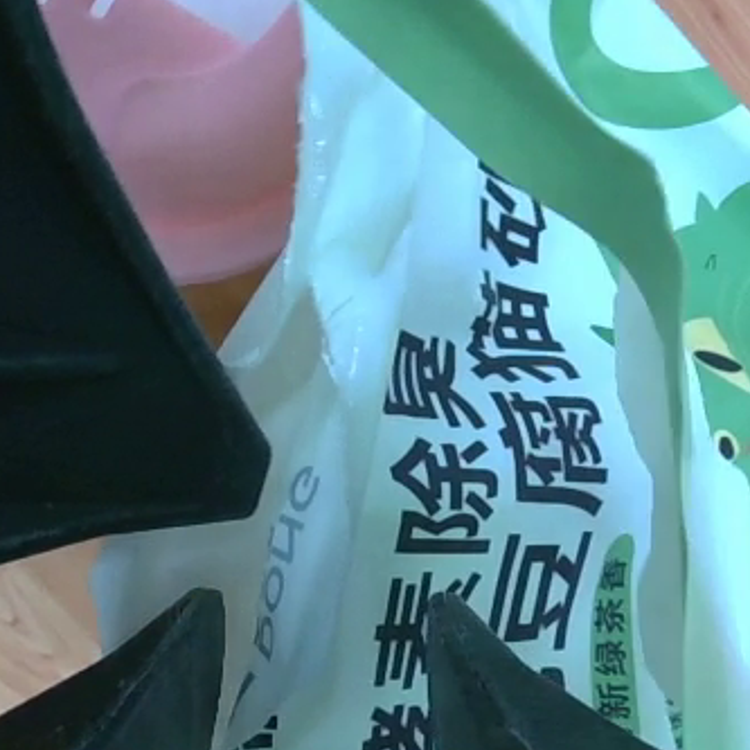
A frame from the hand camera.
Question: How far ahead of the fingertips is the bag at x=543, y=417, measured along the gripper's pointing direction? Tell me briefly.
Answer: Around 4.8 centimetres to go.

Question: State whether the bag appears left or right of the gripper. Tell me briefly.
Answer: Pretty sure it's right.

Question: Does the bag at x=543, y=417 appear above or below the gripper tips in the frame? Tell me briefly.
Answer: The bag at x=543, y=417 appears above the gripper tips in the frame.

